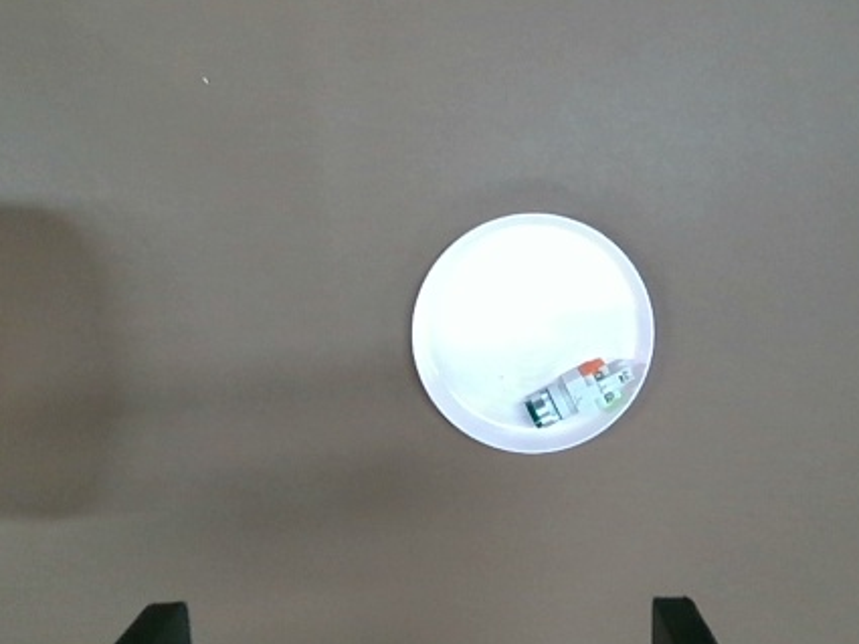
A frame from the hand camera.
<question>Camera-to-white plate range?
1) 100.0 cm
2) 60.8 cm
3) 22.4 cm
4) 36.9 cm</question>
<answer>2)</answer>
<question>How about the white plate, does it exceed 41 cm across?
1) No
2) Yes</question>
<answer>1)</answer>
